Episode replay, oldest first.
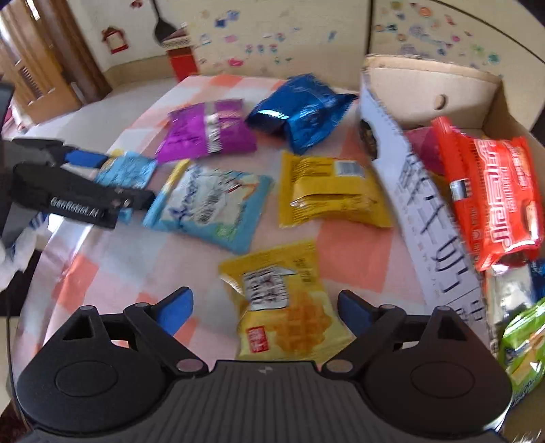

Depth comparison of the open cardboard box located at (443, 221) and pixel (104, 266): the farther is pixel (104, 266).
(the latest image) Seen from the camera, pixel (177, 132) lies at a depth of 0.207 m.
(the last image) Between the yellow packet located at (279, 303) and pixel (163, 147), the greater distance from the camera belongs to pixel (163, 147).
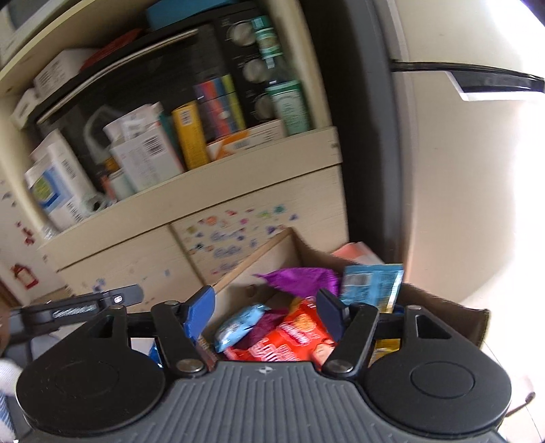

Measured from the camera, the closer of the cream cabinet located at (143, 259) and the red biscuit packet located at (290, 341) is the red biscuit packet.
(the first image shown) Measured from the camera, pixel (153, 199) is 0.198 m away.
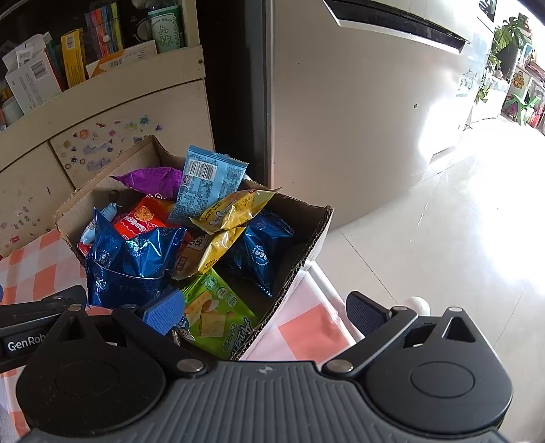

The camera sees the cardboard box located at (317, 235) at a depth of 0.215 m.
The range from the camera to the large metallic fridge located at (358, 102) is 0.366 m.
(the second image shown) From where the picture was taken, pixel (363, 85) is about 0.318 m away.
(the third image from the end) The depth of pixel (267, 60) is 0.301 m.
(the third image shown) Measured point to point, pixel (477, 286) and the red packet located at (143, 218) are 0.844 m apart.
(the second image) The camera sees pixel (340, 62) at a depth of 0.337 m.
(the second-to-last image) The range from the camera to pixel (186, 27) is 0.271 m.
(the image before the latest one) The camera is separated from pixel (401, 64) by 0.210 m.
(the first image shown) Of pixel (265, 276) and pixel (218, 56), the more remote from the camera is pixel (218, 56).
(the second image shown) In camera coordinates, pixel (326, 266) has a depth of 0.338 m.
